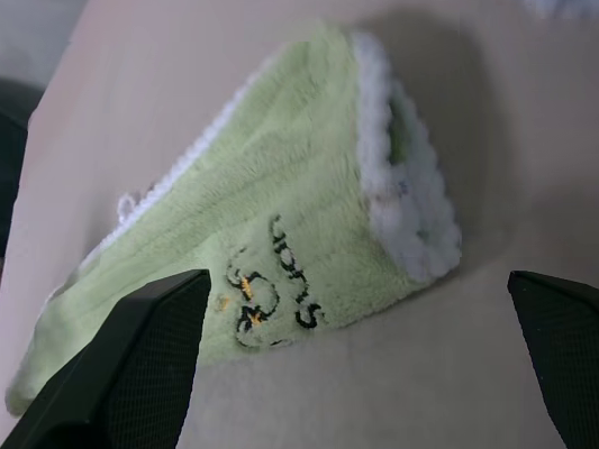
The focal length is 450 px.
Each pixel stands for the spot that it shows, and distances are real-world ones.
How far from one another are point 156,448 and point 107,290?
222 mm

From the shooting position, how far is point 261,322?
161mm

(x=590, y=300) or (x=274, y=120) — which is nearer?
(x=590, y=300)

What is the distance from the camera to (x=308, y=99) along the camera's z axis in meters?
0.164

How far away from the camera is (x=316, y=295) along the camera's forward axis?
0.471ft

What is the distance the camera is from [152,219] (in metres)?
0.232

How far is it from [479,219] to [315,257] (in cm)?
5.0

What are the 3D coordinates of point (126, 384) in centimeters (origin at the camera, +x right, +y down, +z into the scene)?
(-2.4, 2.2, 6.0)

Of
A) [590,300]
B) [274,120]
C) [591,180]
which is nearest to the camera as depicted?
[590,300]

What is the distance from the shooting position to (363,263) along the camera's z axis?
0.426ft

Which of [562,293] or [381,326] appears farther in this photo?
[381,326]

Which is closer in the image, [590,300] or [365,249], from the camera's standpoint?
[590,300]

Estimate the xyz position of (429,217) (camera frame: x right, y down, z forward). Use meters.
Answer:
(0.036, -0.002, 0.122)

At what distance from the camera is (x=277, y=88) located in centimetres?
17.8

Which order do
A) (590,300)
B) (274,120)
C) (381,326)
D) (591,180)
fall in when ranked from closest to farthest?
(590,300)
(591,180)
(381,326)
(274,120)

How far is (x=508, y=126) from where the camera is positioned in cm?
11.9

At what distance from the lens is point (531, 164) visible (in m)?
0.113

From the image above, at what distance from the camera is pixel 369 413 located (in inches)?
5.21

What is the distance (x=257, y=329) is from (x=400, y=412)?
0.060m

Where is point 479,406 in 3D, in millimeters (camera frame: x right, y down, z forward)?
(45, 46, 108)

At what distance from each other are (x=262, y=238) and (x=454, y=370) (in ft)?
0.258

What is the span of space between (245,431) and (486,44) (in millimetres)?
160
